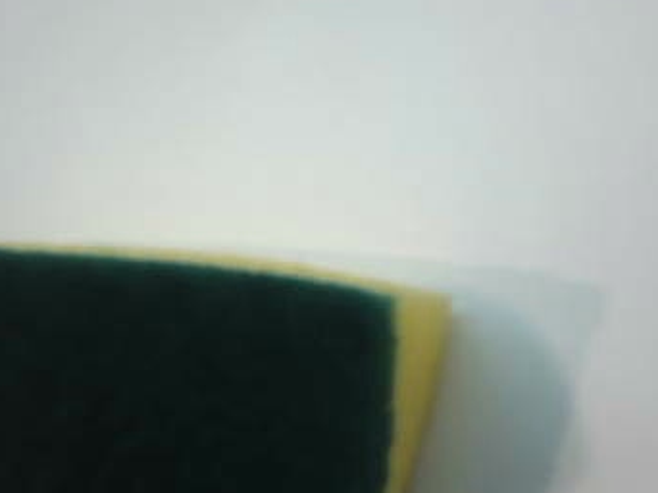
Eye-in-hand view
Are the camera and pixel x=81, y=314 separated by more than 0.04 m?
yep
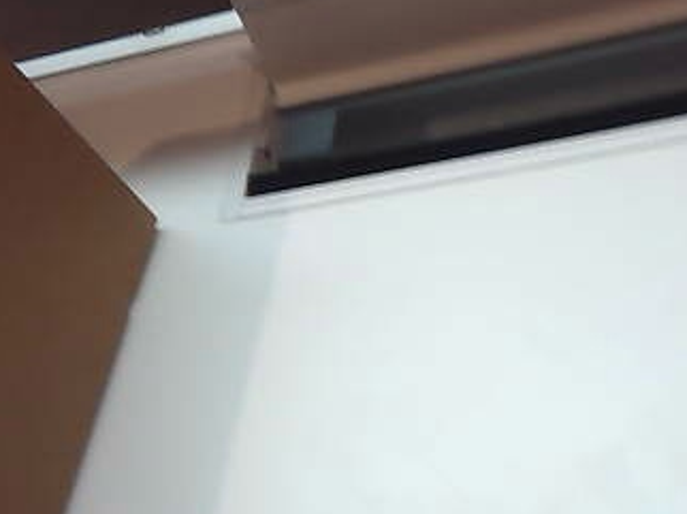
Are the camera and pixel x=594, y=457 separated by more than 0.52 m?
nope
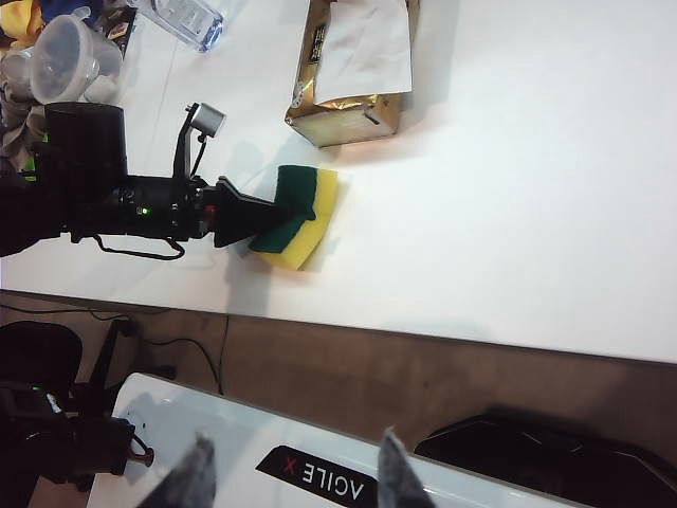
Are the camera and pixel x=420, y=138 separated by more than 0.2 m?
yep
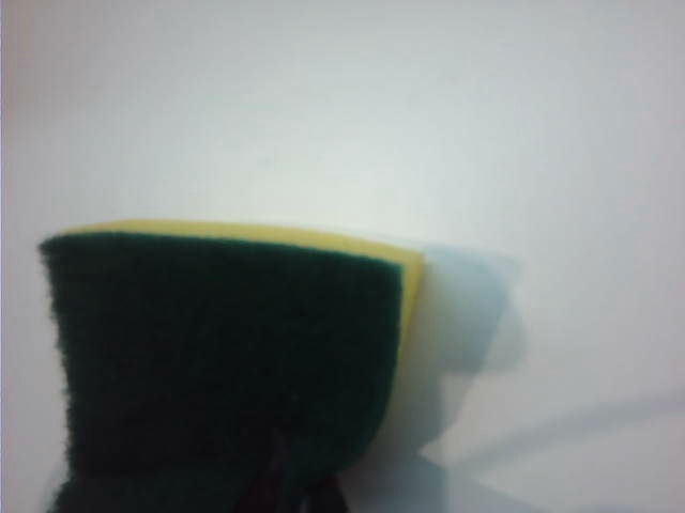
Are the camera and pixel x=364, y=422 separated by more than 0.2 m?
nope
